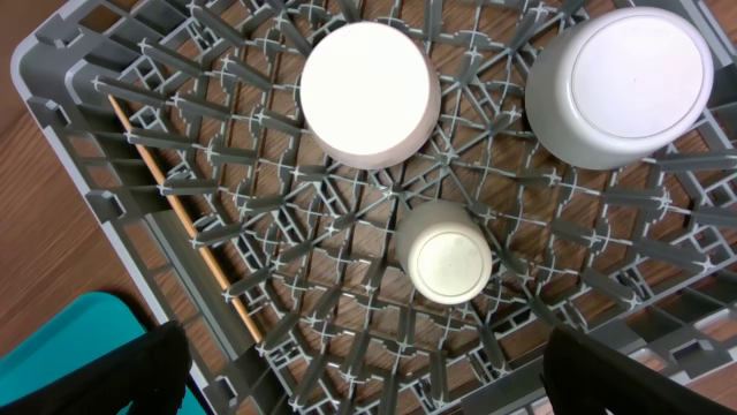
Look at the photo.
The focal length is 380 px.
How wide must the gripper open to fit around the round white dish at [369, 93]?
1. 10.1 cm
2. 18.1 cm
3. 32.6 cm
1. 10.1 cm
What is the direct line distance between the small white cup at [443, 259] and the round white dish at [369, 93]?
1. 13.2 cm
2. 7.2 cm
1. 13.2 cm
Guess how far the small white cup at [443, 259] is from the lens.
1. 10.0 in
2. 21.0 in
1. 10.0 in
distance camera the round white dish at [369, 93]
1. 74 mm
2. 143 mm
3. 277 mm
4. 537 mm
3. 277 mm
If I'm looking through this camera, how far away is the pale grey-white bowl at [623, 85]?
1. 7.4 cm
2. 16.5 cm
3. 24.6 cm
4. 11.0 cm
3. 24.6 cm
